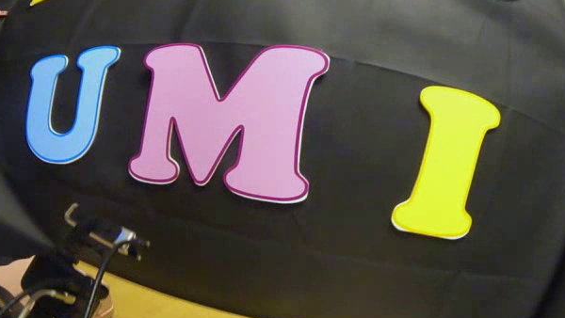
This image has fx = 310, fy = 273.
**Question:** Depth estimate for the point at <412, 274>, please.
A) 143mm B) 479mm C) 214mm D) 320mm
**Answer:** B)

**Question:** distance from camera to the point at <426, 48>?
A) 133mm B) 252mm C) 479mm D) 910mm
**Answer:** C)

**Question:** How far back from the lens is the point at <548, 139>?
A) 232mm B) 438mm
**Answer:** B)

